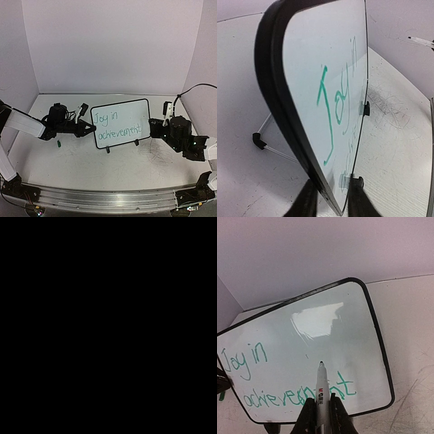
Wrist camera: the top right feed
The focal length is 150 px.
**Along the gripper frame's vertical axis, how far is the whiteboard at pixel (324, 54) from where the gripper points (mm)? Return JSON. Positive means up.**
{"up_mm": 79}

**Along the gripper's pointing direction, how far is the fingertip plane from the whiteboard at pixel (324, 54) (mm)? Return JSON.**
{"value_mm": 13}

